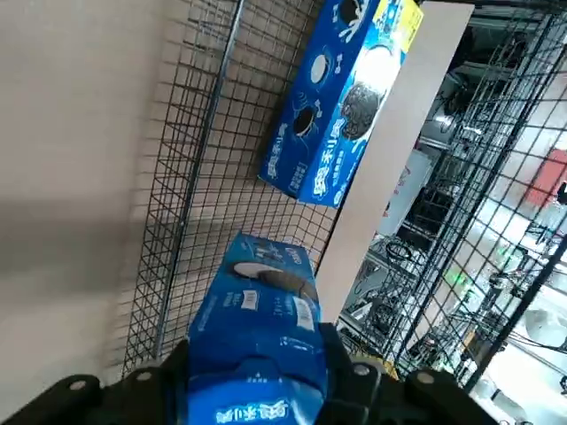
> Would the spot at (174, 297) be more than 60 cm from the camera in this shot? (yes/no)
No
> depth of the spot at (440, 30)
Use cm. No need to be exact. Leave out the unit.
43
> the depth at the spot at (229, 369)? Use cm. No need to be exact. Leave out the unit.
11
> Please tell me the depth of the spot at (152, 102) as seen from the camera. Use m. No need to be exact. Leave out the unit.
0.22
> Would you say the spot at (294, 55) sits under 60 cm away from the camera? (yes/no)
Yes
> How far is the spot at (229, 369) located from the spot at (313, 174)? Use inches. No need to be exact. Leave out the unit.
7
